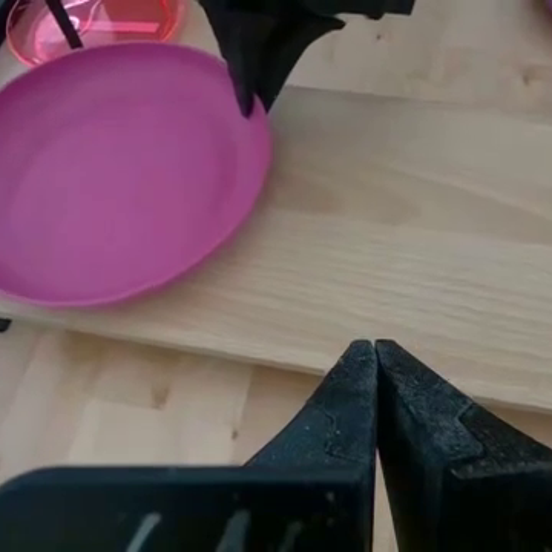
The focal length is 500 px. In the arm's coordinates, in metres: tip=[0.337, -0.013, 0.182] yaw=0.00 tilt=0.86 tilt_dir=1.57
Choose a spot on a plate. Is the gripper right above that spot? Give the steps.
Plate: at (95, 169)
Where the gripper would land: (349, 481)
Offset right in the picture: about -0.154 m
Offset up in the picture: about 0.174 m
Picture right, in the arm's axes = (cos(yaw), sin(yaw)) = (cos(0.00), sin(0.00)) = (1.000, 0.000)
Picture up, in the arm's axes = (-sin(yaw), cos(yaw)) = (0.000, 1.000)
Move = offset right * picture right + offset up * picture up = -0.154 * (1.000, 0.000) + 0.174 * (0.000, 1.000) = (-0.154, 0.174) m
Target = tip + move = (0.337, -0.013) + (-0.154, 0.174) = (0.183, 0.161) m
Length of the move = sqrt((-0.154)^2 + 0.174^2) = 0.232 m
Lined up (within 0.02 m)? 0.232 >= 0.02, so no
